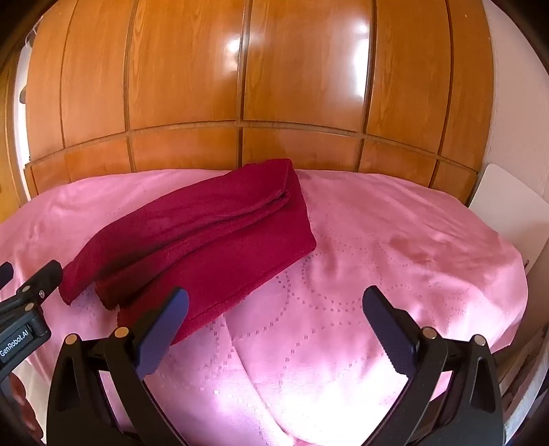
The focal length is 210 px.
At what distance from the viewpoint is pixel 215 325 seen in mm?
249

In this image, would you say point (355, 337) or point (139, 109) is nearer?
point (355, 337)

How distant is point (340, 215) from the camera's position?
1.548 ft

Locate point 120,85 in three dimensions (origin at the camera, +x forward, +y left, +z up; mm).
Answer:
(432, 504, 474)

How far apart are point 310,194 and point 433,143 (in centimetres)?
63.5

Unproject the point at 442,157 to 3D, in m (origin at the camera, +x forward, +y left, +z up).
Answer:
(0.667, -0.739, 0.316)

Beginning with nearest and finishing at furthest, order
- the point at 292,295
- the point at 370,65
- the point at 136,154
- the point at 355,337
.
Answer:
the point at 355,337, the point at 292,295, the point at 370,65, the point at 136,154

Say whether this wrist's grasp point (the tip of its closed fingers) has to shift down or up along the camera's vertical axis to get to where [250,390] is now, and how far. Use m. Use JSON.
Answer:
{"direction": "down", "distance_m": 0.144}

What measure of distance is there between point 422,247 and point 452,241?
13.8 cm

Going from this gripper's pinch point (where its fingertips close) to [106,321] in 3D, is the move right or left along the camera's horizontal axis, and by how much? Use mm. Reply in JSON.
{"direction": "left", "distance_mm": 261}

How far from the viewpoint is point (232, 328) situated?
9.84 inches

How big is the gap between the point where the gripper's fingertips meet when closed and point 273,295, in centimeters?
17.2

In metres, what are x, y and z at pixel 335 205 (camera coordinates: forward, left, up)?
(0.505, -0.153, 0.059)

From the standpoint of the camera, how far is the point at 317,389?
0.189 meters

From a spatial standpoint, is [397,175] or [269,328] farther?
[397,175]

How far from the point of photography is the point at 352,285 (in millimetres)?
309

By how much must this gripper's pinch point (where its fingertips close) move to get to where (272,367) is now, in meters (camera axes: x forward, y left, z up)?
(0.083, 0.002, -0.125)

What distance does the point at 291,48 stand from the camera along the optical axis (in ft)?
1.490

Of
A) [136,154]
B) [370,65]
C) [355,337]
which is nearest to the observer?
[355,337]

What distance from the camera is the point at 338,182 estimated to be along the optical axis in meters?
0.622

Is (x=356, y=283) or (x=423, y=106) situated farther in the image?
(x=423, y=106)

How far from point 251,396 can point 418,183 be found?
3.089 ft

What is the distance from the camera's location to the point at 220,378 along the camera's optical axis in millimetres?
194

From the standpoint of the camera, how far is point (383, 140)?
646mm

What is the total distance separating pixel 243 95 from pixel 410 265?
0.625 meters

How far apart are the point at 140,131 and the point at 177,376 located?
0.704 metres

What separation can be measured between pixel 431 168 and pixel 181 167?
1.004 metres
